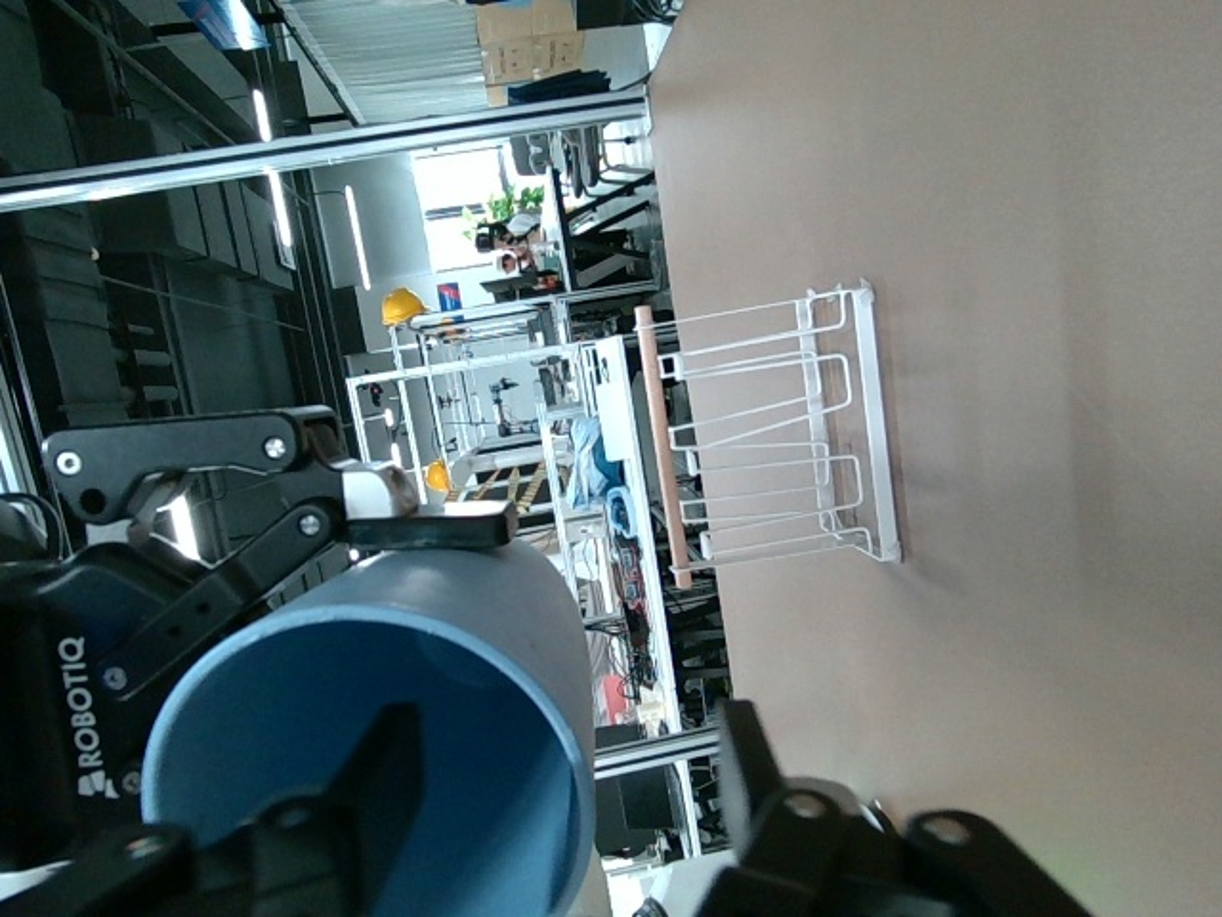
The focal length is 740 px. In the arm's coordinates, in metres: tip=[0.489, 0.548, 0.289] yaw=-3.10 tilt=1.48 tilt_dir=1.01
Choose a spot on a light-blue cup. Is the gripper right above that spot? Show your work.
Light-blue cup: pixel (464, 635)
Going straight down, the gripper lands at: (567, 730)
Error right in the picture ≈ -0.017 m
Error up in the picture ≈ 0.029 m
Picture right, in the arm's axes = (cos(yaw), sin(yaw)) = (cos(-3.10), sin(-3.10)) = (-0.999, -0.042)
Picture up, in the arm's axes = (-sin(yaw), cos(yaw)) = (0.042, -0.999)
Move = error right * picture right + error up * picture up = -0.017 * (-0.999, -0.042) + 0.029 * (0.042, -0.999) = (0.018, -0.028) m
Target = tip + move = (0.489, 0.548) + (0.018, -0.028) = (0.507, 0.520) m
Distance to move = sqrt(0.018^2 + (-0.028)^2) = 0.033 m
Lined up (within 0.02 m)? 0.033 >= 0.02, so no
